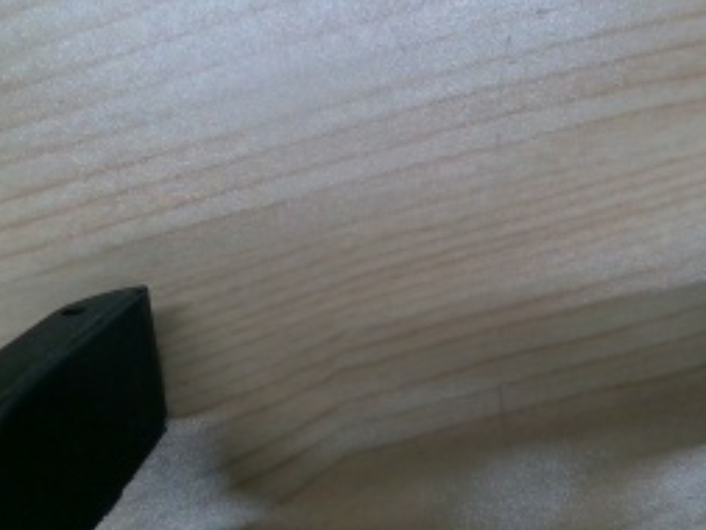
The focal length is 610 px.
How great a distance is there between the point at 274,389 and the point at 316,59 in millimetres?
52

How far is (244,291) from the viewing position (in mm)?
97

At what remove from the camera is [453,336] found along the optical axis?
0.311ft

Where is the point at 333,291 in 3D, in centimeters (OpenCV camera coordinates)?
(-0.3, 0.4, 9.6)

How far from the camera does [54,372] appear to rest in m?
0.066

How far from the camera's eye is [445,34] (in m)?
0.095

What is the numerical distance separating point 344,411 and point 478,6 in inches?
2.64

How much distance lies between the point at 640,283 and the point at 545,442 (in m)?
0.029

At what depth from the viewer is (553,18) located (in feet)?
0.306

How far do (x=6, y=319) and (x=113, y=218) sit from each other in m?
0.023

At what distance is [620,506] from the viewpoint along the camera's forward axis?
0.093m

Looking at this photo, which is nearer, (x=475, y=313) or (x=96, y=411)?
(x=96, y=411)

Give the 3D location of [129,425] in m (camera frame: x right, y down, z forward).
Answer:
(-0.028, 0.021, 0.079)

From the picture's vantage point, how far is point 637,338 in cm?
9.3

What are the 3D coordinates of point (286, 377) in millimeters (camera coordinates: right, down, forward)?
(-10, 18, 97)

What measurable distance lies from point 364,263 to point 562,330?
3.3 cm

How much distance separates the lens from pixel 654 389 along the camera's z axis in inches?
3.64

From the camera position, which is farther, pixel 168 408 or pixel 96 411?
pixel 168 408

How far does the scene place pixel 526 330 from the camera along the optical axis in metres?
0.094

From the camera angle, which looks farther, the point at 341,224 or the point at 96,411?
the point at 341,224

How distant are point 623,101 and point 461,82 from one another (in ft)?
0.084
